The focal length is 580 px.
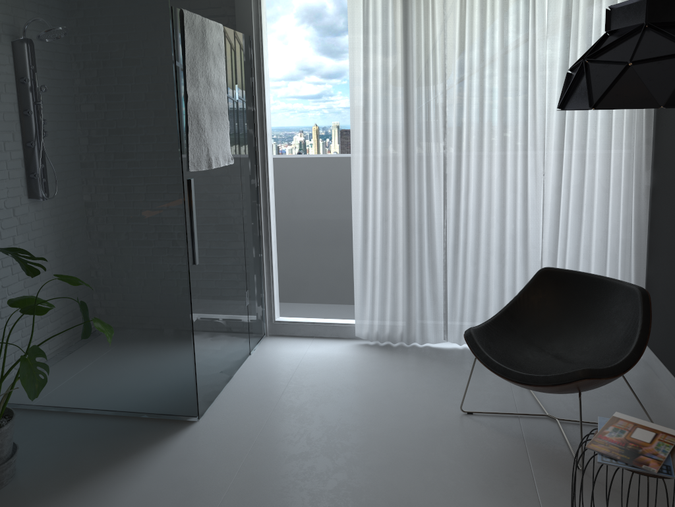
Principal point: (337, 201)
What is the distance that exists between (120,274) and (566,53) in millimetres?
2823

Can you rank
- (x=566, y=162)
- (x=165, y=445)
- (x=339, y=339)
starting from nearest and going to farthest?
(x=165, y=445), (x=566, y=162), (x=339, y=339)

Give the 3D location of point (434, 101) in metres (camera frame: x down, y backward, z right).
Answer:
(-0.63, -3.68, 0.61)

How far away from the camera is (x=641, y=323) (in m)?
2.76

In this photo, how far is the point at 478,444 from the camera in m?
2.78

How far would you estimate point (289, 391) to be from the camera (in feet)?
11.0

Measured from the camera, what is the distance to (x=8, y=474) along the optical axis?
2.56 m

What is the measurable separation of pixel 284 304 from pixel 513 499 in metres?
2.21

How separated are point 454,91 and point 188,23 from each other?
5.58 ft

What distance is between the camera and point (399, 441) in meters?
2.82

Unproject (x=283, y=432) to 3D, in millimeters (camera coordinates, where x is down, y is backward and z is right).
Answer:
(1160, -2933, -271)

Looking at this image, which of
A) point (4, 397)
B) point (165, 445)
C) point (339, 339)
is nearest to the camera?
point (4, 397)

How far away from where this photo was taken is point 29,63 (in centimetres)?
292

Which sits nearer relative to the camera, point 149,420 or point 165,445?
point 165,445

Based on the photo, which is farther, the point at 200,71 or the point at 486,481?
the point at 200,71

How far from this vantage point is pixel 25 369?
2.35 metres

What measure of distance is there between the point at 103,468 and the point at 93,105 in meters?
1.72

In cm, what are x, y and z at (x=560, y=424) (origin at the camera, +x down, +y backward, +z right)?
(111, -291, 111)

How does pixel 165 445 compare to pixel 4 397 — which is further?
pixel 165 445

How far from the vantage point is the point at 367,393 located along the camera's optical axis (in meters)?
3.32

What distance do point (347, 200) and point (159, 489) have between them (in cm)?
214

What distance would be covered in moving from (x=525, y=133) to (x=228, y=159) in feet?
5.97

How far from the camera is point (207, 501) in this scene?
2.42m
